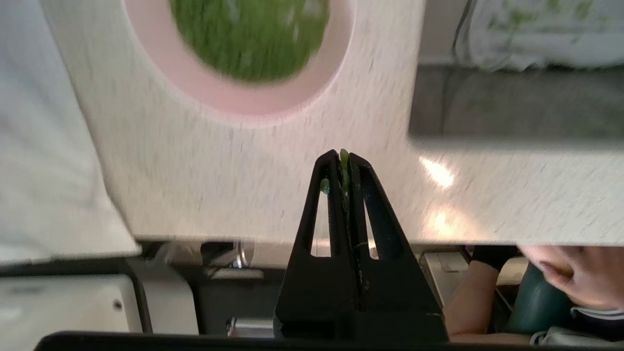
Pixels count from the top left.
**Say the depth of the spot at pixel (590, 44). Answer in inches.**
15.1 in

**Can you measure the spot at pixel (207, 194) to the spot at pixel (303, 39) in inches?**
6.0 in

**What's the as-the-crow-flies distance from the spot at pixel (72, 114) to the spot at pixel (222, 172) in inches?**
4.7 in

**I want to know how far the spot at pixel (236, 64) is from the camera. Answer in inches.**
8.5 in

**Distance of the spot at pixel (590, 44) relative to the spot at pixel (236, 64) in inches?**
17.1 in

